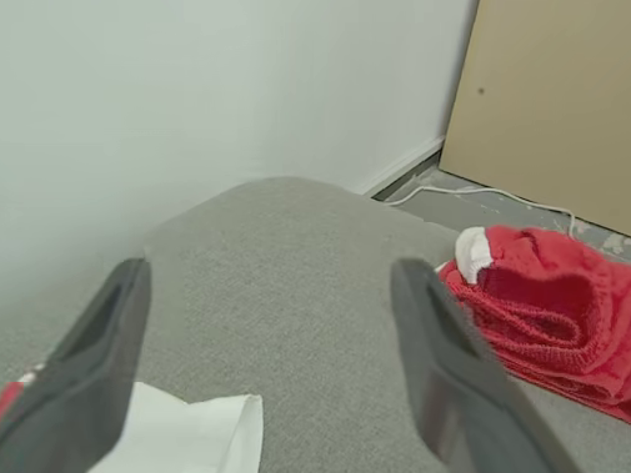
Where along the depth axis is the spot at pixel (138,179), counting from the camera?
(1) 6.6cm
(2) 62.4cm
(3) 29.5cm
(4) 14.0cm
2

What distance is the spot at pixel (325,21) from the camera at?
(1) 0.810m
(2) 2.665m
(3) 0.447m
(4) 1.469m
1

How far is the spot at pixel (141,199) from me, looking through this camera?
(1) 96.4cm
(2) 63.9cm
2

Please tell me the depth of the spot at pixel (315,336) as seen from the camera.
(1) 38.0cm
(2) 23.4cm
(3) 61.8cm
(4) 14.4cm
1

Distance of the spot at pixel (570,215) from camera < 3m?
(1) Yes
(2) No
1

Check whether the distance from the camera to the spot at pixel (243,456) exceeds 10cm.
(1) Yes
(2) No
1

